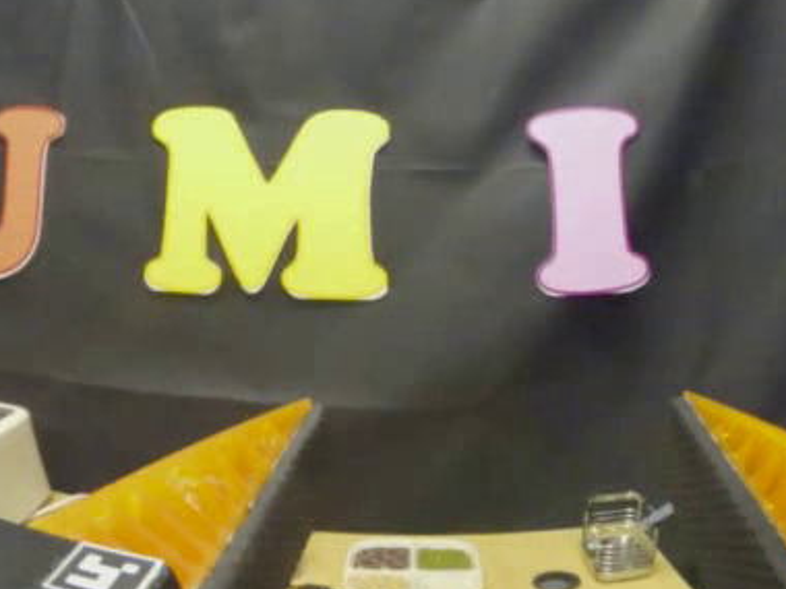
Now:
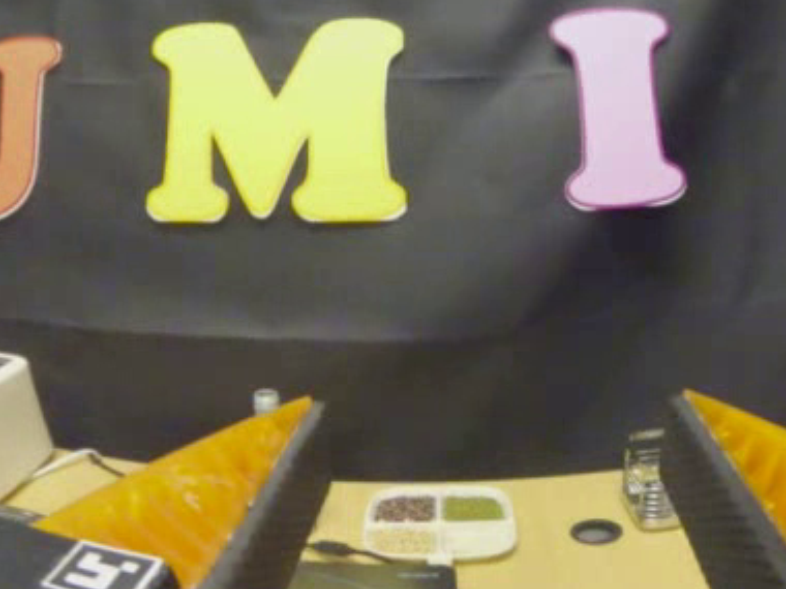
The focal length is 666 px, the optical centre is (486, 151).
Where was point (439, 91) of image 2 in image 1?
[422, 182]
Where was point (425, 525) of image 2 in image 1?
[400, 573]
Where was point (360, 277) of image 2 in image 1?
[345, 350]
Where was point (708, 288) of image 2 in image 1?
[668, 366]
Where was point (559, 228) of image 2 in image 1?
[530, 310]
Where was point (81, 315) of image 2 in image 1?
[81, 371]
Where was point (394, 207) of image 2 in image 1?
[376, 288]
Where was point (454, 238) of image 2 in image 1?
[432, 316]
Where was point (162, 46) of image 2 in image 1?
[161, 126]
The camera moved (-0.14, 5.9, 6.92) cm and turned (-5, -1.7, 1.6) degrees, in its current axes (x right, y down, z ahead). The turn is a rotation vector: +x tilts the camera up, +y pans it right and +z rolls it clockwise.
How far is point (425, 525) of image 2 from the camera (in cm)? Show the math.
Match in image 1: (400, 573)
Lens distortion: too large to triangulate
Estimated depth ≈ 59.7 cm
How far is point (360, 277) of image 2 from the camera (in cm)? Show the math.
Match in image 1: (345, 350)
Lens distortion: too large to triangulate
Estimated depth ≈ 86.7 cm
